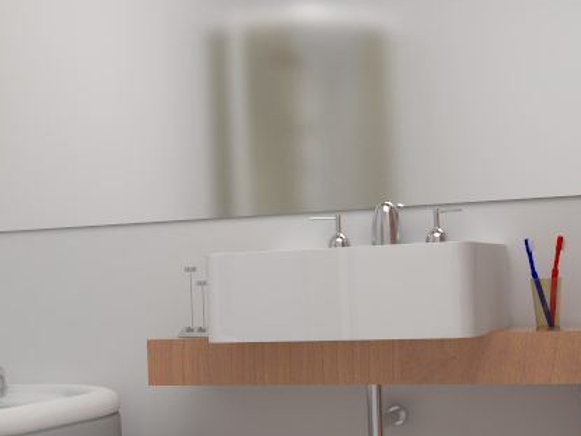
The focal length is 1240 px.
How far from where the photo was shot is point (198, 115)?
364 cm

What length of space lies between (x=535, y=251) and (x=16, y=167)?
5.26 ft

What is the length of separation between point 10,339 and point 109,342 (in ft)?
1.15

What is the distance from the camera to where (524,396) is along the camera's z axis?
3.32 m

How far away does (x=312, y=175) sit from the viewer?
3.52 m

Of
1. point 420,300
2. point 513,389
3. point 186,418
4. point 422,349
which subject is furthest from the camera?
point 186,418

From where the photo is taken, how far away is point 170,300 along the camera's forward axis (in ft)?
12.0

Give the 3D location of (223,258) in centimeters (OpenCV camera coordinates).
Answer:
(-16, 10, 302)

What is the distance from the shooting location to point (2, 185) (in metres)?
3.85

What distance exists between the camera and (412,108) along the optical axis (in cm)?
343

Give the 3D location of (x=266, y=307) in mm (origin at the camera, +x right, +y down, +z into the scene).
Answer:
(-58, 215, 2978)

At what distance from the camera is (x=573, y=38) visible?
331cm

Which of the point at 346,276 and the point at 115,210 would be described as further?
the point at 115,210

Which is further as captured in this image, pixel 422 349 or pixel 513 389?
pixel 513 389

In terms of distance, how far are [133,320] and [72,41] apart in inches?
34.4

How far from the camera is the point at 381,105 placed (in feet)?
11.4

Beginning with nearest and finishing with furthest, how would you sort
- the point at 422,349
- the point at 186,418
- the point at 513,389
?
the point at 422,349
the point at 513,389
the point at 186,418

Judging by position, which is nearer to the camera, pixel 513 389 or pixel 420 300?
pixel 420 300

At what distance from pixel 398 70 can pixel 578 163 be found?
21.5 inches

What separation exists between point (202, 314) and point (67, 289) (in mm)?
455

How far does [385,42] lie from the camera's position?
3.47 metres

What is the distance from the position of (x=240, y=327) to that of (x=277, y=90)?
0.85 m

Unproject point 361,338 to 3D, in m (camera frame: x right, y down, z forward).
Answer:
(0.16, 0.28, 2.90)
